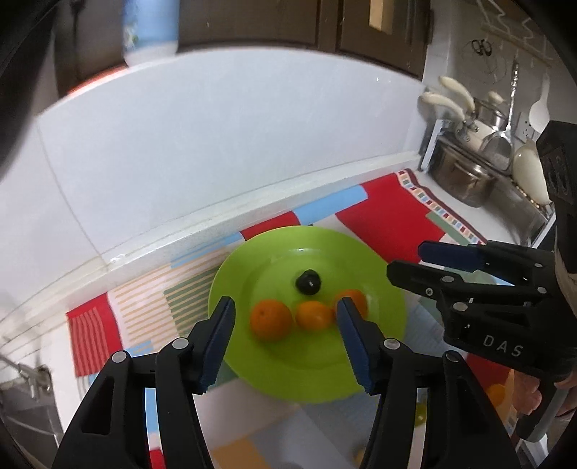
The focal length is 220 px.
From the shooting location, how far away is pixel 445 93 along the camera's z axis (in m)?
0.370

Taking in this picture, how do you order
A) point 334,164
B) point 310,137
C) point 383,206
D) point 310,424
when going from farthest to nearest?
1. point 383,206
2. point 334,164
3. point 310,137
4. point 310,424

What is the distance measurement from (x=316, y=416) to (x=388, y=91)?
47.9 cm

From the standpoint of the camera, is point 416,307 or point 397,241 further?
point 397,241

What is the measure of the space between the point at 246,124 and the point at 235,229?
138mm

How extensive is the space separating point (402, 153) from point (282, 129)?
35.7 centimetres

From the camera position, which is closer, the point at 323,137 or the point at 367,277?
the point at 367,277

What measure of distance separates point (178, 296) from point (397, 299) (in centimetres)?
25.9

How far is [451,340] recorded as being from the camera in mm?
67

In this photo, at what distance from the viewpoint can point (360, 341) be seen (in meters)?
0.074

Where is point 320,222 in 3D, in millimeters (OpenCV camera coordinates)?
(53, -35, 337)

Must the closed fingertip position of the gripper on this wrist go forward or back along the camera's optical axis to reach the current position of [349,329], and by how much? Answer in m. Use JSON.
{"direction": "back", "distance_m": 0.045}

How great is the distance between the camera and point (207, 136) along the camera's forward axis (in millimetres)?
204

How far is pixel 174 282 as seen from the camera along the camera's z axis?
247 mm

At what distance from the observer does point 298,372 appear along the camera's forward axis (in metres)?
0.183

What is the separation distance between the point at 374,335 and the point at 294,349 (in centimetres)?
14.8

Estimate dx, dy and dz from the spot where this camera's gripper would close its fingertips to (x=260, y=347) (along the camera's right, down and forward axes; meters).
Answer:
(-0.025, 0.066, 0.068)

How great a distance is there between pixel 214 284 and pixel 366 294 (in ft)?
0.578

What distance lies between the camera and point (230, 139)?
22.3 centimetres

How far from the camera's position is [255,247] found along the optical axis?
0.278m

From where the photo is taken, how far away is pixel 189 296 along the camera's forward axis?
241 millimetres

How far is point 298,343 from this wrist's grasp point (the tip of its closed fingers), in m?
0.103

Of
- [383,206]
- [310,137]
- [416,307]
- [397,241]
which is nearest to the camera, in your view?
[416,307]

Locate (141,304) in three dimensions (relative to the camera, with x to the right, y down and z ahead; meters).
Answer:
(-0.177, 0.073, 0.223)

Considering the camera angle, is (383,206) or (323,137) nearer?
(323,137)

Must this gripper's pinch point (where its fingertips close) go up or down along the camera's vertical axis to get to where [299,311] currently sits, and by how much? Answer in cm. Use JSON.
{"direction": "down", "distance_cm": 3.0}

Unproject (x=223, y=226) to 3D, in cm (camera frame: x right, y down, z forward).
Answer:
(-8.1, -2.4, 28.0)
